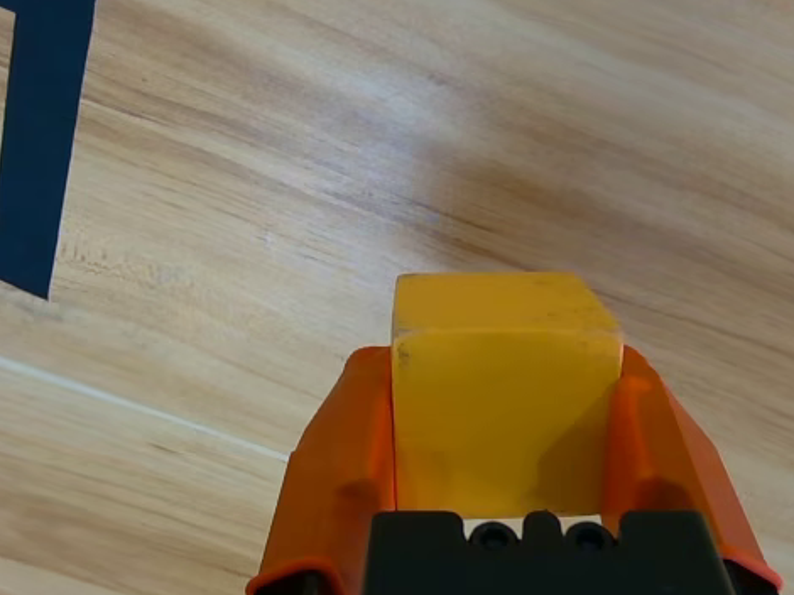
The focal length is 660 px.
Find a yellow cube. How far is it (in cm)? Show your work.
Pixel: (505, 359)
Endpoints: (394, 397), (609, 394)
Size in pixels = √((609 − 394)² + (397 − 394)²) = 215 px
True size ≈ 4.0 cm
Distance from the camera = focal length × true size / size in pixels = 660 × 4.0 / 215 = 12.3 cm
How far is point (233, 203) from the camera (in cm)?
19.8
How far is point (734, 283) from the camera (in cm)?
20.5
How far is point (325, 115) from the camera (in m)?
0.187
